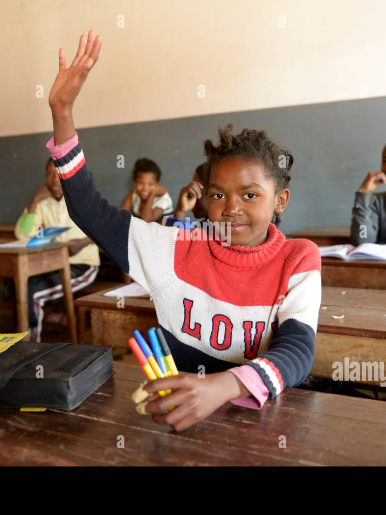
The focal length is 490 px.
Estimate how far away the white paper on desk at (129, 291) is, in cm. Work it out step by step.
Edge pixels: (103, 294), (149, 294)
Real size ≈ 17.3 cm
Size in pixels = 149 - 103 = 46 px
Depth = focal length · real size / size in pixels = 490 · 17.3 / 46 = 184.3 cm
